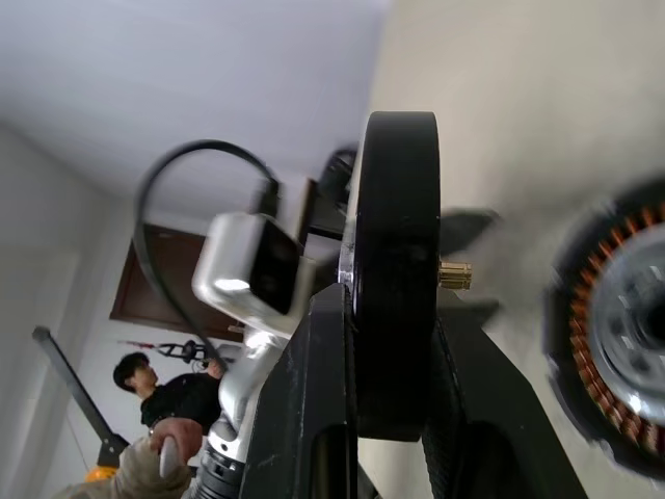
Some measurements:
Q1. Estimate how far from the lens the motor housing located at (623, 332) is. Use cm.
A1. It's about 12.8 cm away.

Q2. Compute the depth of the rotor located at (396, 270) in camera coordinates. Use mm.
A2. It's roughly 72 mm from the lens.

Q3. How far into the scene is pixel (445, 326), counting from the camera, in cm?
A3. About 7.3 cm.

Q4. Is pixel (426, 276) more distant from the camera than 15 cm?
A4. No

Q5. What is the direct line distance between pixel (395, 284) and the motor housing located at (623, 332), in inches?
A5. approx 4.0 in

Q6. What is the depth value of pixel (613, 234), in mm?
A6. 137 mm, roughly.

